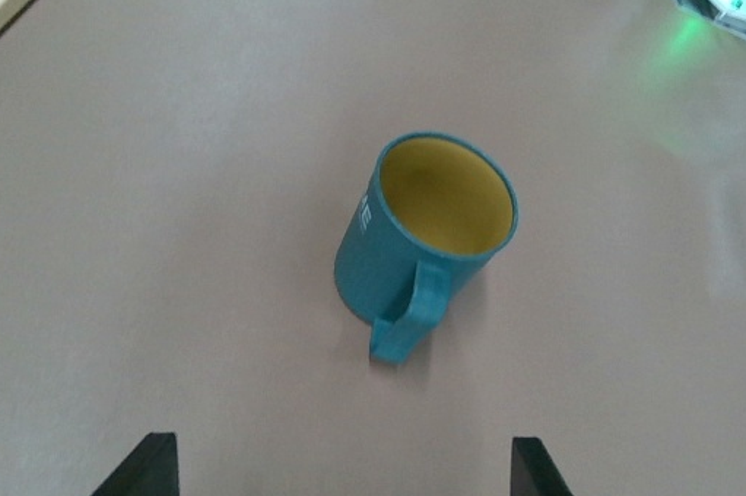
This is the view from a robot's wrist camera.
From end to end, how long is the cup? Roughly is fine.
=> about 12 cm
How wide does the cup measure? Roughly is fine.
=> about 7 cm
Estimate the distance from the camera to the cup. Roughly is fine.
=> about 27 cm
